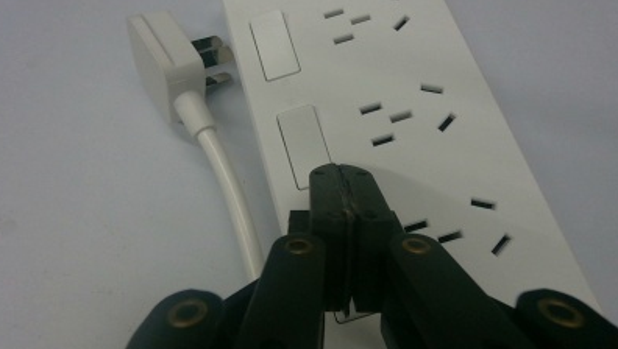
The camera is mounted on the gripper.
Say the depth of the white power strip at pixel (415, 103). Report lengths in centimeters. 11.9 centimeters
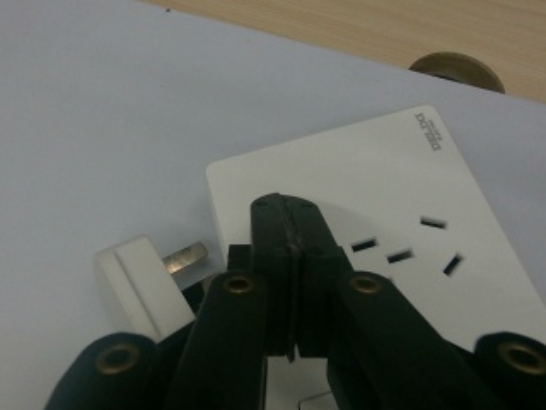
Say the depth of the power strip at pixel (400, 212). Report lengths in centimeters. 11.8 centimeters
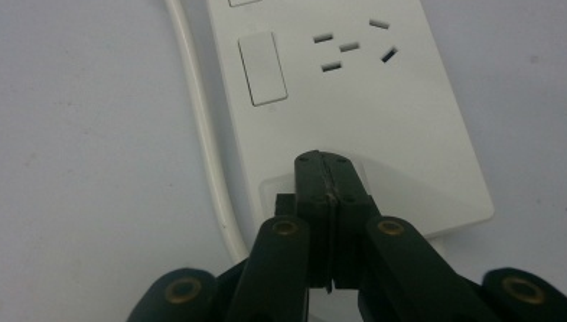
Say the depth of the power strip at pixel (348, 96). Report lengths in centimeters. 11.7 centimeters
